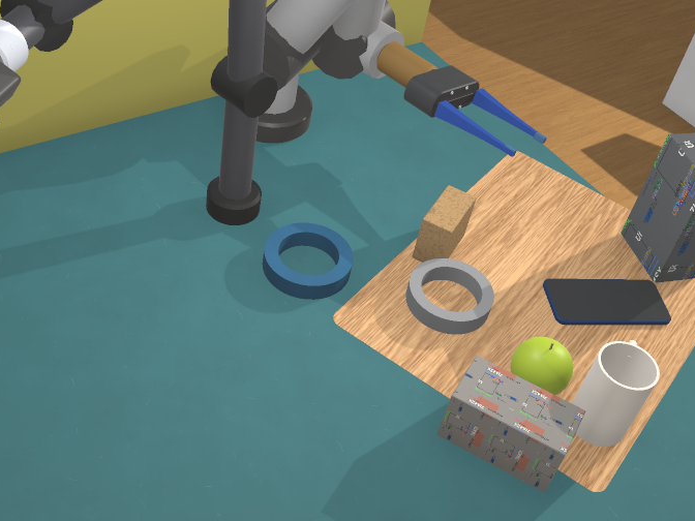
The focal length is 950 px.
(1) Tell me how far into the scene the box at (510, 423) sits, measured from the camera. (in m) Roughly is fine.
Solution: Depth: 0.97 m.
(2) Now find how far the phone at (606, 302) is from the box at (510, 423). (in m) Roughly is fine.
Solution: Looks like 0.31 m.
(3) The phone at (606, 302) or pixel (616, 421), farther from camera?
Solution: The phone at (606, 302) sits farther back.
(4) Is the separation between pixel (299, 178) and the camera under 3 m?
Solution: yes
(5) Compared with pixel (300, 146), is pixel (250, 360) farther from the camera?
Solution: no
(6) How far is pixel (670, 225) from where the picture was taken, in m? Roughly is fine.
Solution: Estimated at 1.22 m.
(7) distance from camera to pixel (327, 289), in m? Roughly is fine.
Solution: I'd say 1.15 m.
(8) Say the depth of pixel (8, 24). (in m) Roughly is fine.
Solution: Maybe 0.95 m.
